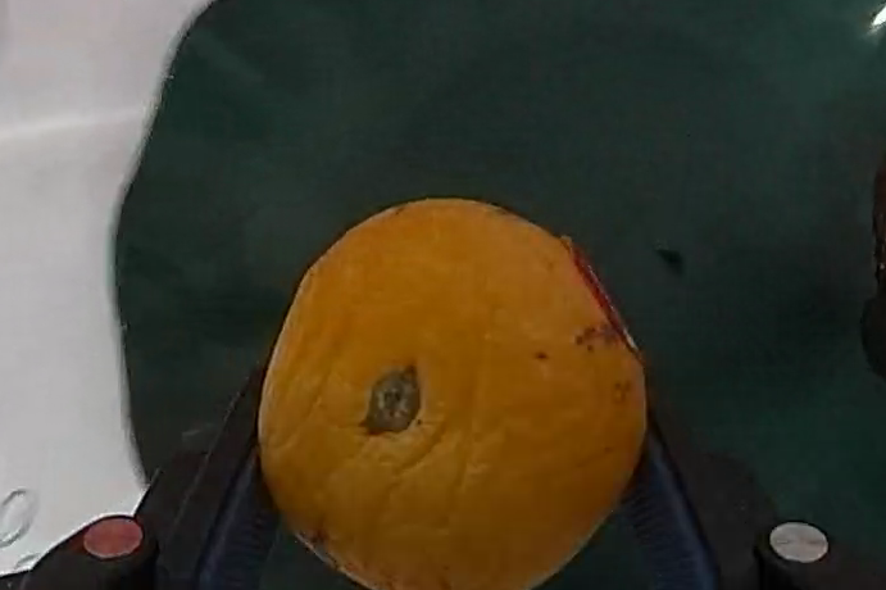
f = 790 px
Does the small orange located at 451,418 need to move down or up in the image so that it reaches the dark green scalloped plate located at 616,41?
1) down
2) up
2
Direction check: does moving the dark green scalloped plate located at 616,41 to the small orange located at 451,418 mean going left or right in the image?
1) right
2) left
2
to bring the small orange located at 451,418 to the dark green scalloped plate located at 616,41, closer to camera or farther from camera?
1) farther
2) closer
1
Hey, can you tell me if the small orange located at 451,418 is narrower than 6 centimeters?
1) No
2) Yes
2
